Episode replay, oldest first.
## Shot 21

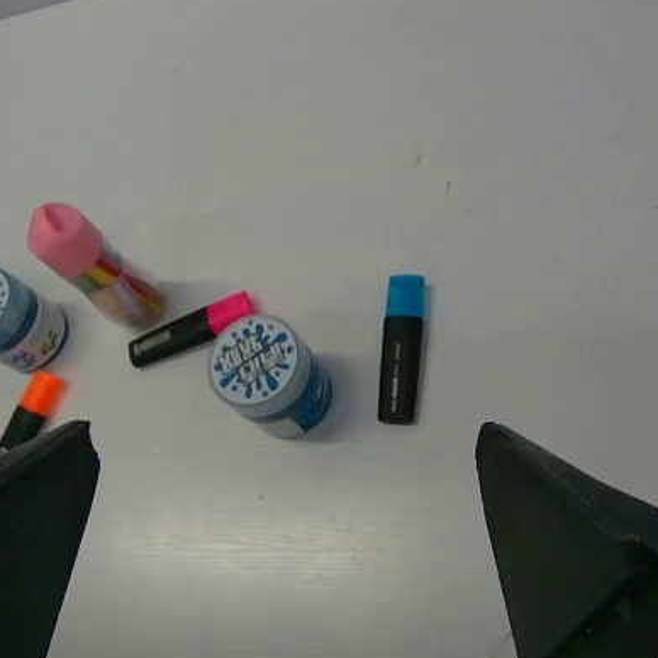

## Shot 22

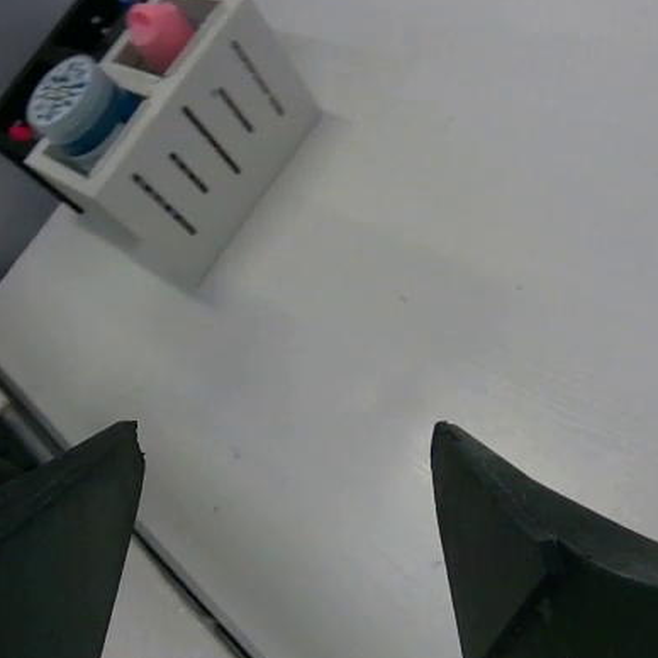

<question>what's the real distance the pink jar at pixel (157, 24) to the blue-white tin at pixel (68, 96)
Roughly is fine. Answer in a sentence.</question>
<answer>I get 8cm.</answer>
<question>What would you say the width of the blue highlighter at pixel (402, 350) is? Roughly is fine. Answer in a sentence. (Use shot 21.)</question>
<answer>My estimate is 3cm.</answer>
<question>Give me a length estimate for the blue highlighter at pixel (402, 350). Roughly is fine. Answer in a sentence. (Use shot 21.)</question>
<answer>My estimate is 10cm.</answer>
